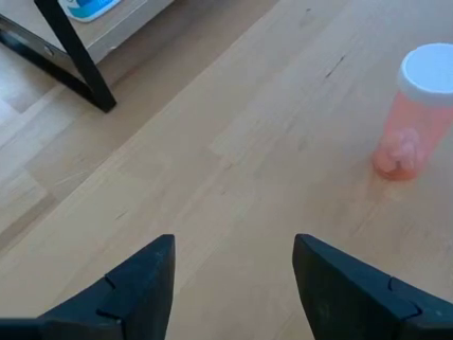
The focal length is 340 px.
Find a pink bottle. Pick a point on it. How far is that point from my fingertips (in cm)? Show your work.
Where the fingertips would meet: at (231, 253), depth ≈ 11.0 cm
Pink bottle: at (426, 111), depth ≈ 13.6 cm
Ahead = object depth - fingertip depth = 13.6 - 11.0 = 2.6 cm
Right of the fingertips ≈ 8.0 cm
Down from the fingertips ≈ -5.2 cm
Total distance = √(ahead² + right² + down²) = √(2.6² + 8.0² + (-5.2)²) = 9.9 cm
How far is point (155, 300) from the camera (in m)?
0.079
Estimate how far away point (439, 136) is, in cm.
15.0
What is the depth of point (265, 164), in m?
0.199
